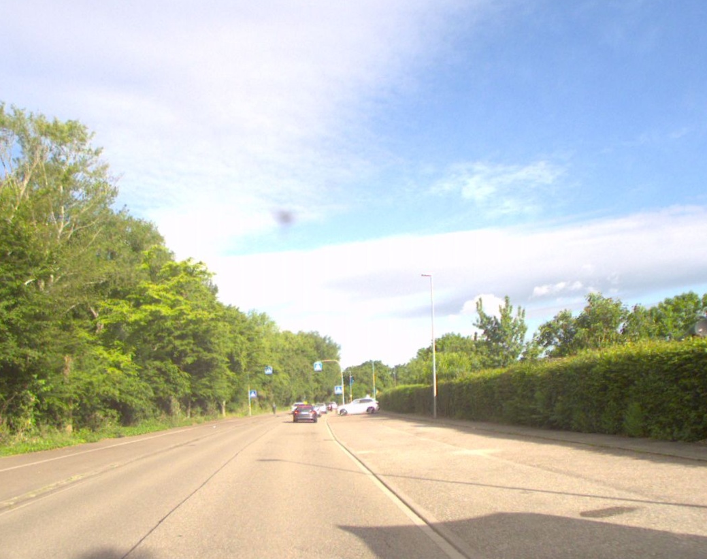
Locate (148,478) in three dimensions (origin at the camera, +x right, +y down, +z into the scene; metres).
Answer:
(-4.74, 4.47, 14.22)

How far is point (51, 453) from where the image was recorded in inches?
842

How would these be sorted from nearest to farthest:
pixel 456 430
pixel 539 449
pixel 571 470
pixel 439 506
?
pixel 439 506, pixel 571 470, pixel 539 449, pixel 456 430

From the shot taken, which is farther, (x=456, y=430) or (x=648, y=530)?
(x=456, y=430)

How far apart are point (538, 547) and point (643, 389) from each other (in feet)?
38.7

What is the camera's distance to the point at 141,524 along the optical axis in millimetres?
8179

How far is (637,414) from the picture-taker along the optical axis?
55.7ft

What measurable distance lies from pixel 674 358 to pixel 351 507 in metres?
9.80

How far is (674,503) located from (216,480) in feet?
27.3

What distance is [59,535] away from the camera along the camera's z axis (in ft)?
25.4

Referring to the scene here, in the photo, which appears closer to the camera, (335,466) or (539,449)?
(335,466)

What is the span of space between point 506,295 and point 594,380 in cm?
1845

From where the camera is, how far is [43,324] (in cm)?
2154

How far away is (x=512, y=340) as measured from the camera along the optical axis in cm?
3768

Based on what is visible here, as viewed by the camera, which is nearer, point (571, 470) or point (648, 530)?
point (648, 530)

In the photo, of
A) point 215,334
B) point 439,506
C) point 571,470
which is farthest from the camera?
point 215,334

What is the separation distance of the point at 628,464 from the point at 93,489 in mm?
10524

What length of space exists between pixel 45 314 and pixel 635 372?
20435 millimetres

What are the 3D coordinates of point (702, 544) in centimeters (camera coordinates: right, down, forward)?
(325, 247, 632)

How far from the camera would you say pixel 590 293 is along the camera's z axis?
948 inches

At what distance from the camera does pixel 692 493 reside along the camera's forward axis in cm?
881

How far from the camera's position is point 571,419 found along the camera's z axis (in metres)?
21.0

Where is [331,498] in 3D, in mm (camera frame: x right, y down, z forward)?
(-375, 3426, 10160)
